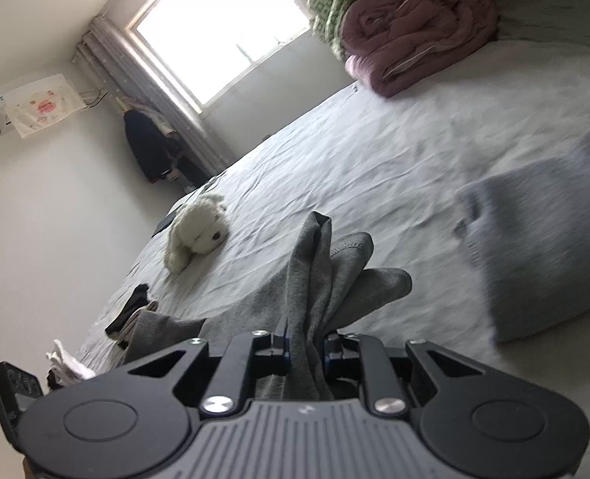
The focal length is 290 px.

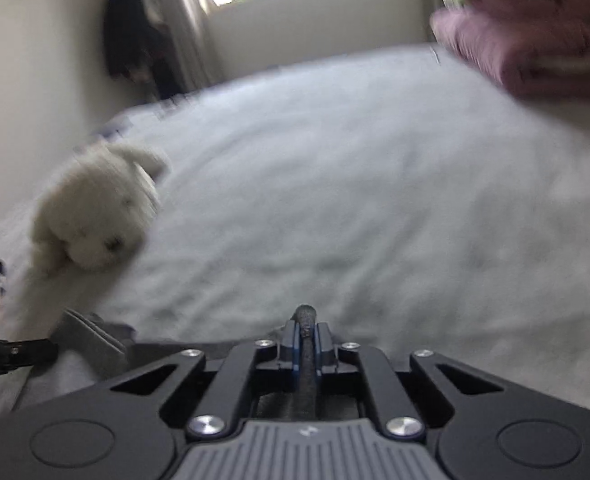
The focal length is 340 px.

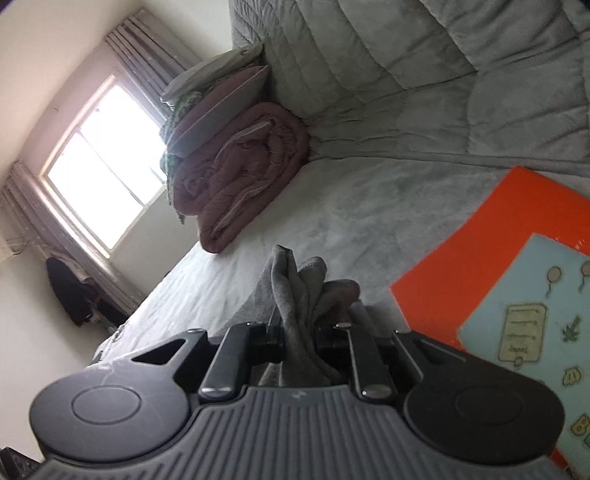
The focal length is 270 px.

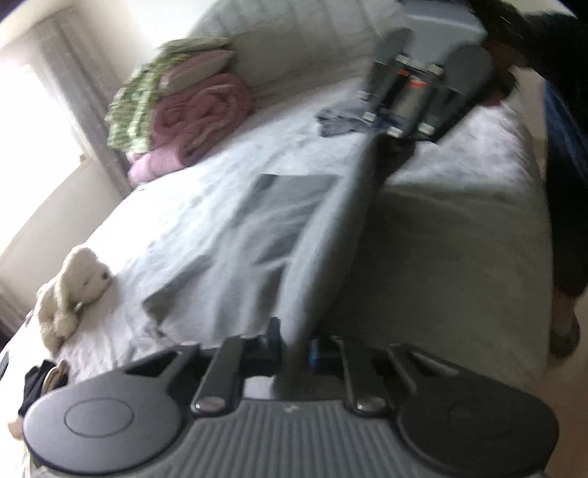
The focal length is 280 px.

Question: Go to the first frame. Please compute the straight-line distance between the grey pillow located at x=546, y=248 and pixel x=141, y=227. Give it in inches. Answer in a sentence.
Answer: The vector from the grey pillow located at x=546, y=248 to pixel x=141, y=227 has a length of 103.7 inches.

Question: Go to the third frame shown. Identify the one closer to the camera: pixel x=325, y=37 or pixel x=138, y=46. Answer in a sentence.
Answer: Of pixel x=325, y=37 and pixel x=138, y=46, the camera is closer to pixel x=325, y=37.

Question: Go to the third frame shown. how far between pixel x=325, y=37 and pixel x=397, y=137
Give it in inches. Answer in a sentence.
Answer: The actual distance between pixel x=325, y=37 and pixel x=397, y=137 is close to 8.9 inches.

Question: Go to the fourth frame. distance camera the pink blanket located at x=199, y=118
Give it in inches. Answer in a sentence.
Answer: The estimated depth of the pink blanket located at x=199, y=118 from the camera is 39.4 inches.

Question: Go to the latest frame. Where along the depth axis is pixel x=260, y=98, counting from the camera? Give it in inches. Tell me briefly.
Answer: Pixel x=260, y=98 appears at a camera distance of 43.7 inches.

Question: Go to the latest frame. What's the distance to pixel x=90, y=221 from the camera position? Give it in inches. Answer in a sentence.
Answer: Seen from the camera, pixel x=90, y=221 lies at a depth of 77.1 inches.

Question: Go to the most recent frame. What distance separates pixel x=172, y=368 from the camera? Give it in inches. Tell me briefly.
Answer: The distance between the lens and pixel x=172, y=368 is 2.8 inches.

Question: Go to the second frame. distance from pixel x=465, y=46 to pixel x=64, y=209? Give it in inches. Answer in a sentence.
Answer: The vector from pixel x=465, y=46 to pixel x=64, y=209 has a length of 30.5 inches.

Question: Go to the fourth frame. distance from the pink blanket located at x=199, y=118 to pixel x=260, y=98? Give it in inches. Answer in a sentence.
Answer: The estimated distance from pixel x=260, y=98 to the pink blanket located at x=199, y=118 is 12.1 inches.

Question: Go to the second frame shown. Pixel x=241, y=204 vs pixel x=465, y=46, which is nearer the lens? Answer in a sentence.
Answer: Of pixel x=465, y=46 and pixel x=241, y=204, the one nearer the lens is pixel x=241, y=204.

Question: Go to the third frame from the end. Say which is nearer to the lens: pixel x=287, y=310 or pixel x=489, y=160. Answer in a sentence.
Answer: Weighing pixel x=287, y=310 against pixel x=489, y=160 for camera distance, the nearer is pixel x=287, y=310.

